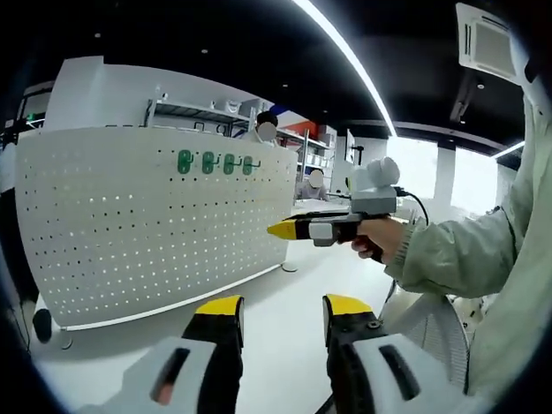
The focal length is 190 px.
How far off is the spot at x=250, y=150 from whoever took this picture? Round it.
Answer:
42 centimetres
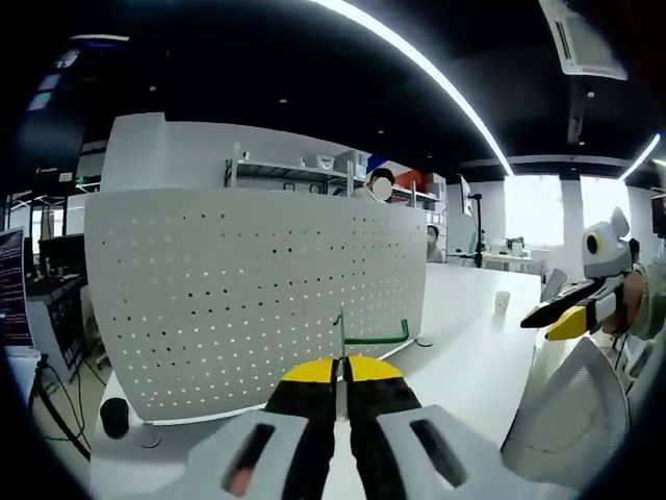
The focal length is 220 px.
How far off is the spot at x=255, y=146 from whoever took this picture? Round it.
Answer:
258 centimetres
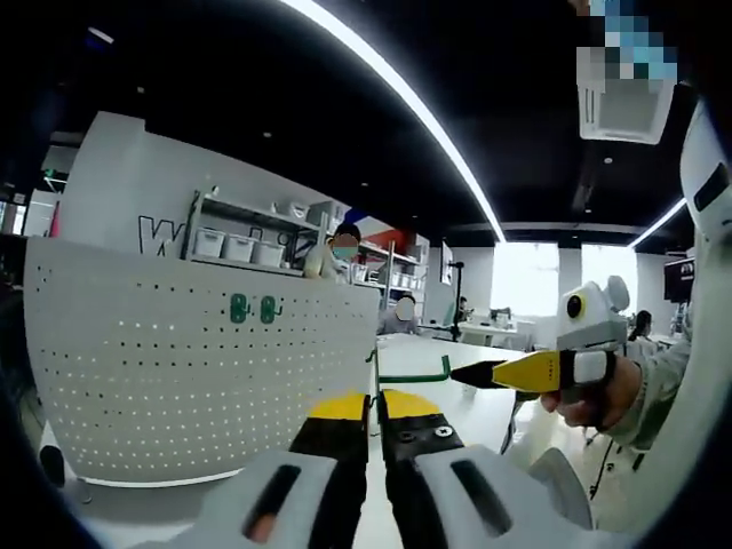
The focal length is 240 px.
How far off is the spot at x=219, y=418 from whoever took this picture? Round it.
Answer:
28 centimetres
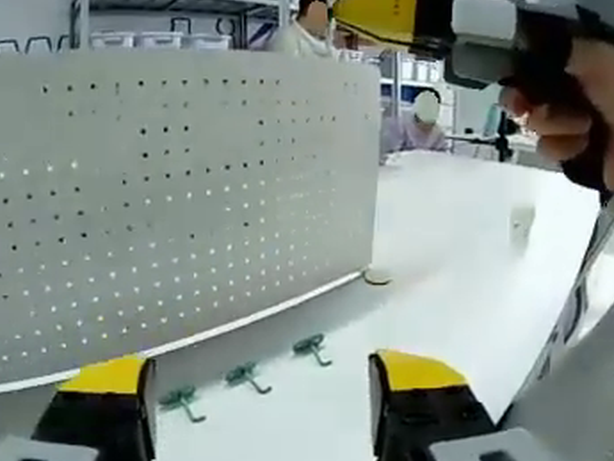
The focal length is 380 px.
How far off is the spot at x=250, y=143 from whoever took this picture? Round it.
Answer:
45 centimetres
